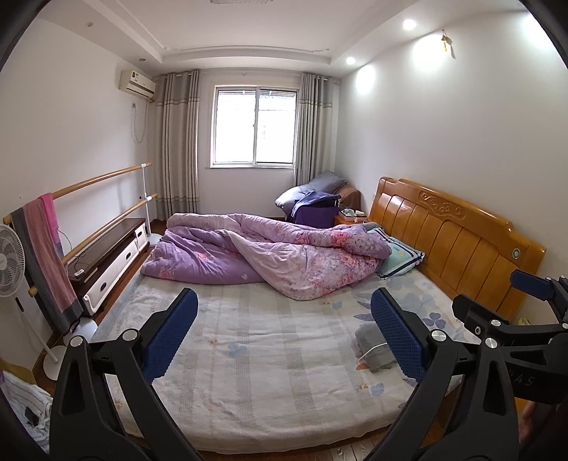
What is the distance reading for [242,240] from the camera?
1.387 metres

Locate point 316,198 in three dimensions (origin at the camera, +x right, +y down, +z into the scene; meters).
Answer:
(0.444, -0.385, 2.651)

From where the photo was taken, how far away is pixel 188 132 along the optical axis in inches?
114.83

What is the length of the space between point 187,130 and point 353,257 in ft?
9.910

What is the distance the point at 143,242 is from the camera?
2.318m

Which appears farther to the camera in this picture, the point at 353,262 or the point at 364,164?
the point at 364,164

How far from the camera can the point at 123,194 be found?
2.314 metres

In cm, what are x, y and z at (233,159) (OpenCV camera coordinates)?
(-79.2, -116.5, 343.1)

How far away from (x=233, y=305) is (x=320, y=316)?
446 mm

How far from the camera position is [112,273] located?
5.172ft

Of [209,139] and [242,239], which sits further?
[209,139]

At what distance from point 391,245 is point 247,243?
110.2 centimetres

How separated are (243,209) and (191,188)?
940 millimetres

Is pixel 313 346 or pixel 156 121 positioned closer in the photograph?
pixel 313 346

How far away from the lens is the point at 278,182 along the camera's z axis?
352.9 cm

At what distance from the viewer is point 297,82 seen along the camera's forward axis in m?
2.953

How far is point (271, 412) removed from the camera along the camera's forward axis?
1.749ft
